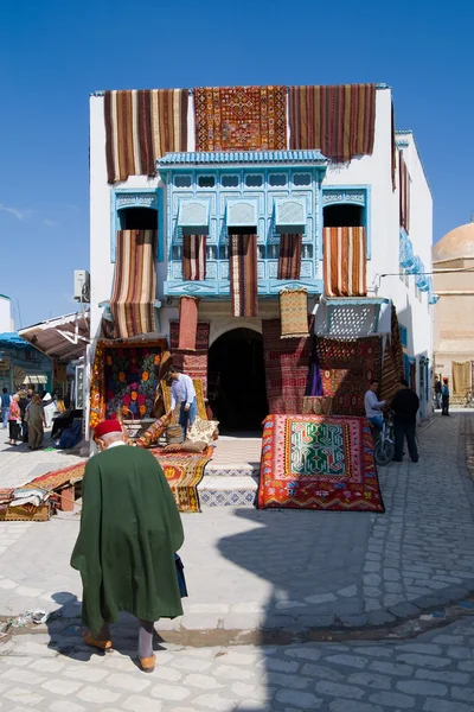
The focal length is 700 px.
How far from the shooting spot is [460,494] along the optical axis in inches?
378

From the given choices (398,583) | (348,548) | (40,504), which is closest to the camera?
(398,583)

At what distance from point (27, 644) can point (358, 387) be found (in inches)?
382

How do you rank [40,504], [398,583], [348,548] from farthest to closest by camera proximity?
[40,504] → [348,548] → [398,583]

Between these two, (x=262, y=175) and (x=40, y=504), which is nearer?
(x=40, y=504)

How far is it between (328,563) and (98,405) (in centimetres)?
877

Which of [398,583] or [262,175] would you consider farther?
[262,175]

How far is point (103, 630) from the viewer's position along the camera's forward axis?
4.40 m

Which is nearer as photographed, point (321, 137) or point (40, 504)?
point (40, 504)

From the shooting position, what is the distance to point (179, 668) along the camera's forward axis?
4234 mm

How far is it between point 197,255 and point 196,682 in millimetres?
10360

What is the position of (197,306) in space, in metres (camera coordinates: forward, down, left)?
(13.84, -0.98, 0.79)

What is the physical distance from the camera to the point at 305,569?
6.16 meters

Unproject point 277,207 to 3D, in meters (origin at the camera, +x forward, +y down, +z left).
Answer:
(13.38, -2.86, -0.78)

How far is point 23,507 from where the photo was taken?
8203mm

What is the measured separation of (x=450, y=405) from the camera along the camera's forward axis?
33.6m

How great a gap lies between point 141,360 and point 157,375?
0.48 meters

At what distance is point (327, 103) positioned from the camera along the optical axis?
13953mm

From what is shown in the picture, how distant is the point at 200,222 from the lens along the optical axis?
13430 millimetres

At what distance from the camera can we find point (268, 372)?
13945mm

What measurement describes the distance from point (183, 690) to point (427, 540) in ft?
12.8

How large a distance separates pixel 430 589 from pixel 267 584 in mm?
1323

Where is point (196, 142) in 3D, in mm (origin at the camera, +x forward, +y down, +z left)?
(14219, -4342, 835)
